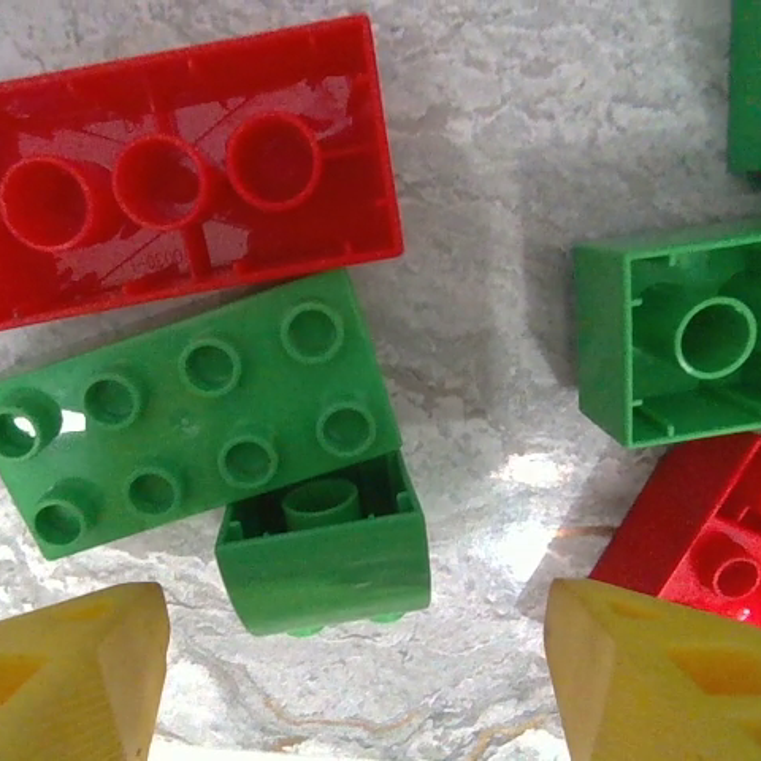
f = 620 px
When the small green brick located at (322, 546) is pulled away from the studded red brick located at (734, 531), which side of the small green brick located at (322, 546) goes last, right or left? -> Right
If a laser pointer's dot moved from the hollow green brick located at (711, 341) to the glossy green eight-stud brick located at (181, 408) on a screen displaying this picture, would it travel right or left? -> Left
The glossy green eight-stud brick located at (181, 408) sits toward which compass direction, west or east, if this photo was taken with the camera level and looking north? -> West
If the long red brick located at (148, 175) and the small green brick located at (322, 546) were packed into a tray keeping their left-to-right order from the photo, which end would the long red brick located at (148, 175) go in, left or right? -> Left
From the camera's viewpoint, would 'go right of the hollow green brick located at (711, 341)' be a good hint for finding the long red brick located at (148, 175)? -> No
